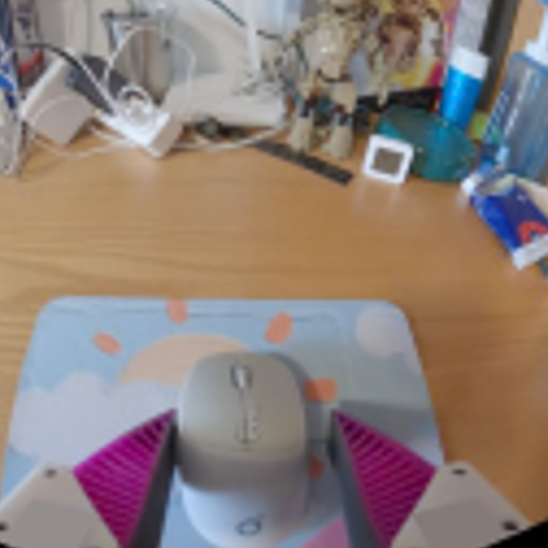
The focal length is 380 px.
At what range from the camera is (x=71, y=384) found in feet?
0.811

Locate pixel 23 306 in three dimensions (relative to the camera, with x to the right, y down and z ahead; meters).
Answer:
(-0.224, 0.030, 0.289)

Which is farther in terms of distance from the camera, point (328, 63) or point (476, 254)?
point (328, 63)

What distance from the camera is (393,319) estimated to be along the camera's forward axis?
314 millimetres

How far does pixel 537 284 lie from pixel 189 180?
1.386ft

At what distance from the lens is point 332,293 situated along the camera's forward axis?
33.2 cm

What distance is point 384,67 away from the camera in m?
0.502

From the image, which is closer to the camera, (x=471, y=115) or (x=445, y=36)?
(x=445, y=36)

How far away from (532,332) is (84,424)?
0.413m

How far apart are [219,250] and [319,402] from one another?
0.168 metres

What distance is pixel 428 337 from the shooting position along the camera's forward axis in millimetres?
311

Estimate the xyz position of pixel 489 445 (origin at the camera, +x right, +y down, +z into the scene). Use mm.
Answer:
(178, 139, 249)

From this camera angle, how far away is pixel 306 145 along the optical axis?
462 millimetres

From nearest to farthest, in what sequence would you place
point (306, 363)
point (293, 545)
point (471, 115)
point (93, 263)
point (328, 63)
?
point (293, 545)
point (306, 363)
point (93, 263)
point (328, 63)
point (471, 115)

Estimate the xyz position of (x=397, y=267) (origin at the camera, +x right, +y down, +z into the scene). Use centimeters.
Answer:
(12.1, -0.6, 35.9)

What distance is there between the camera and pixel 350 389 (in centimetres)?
27.0

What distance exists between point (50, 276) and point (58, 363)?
3.83 inches

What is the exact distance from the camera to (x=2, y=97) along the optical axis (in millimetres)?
409

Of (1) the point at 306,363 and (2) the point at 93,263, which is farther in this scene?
(2) the point at 93,263

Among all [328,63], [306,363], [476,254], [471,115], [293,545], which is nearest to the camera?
[293,545]

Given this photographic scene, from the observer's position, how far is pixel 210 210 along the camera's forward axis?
384 mm

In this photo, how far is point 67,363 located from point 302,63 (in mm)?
446

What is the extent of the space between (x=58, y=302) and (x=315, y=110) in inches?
14.39
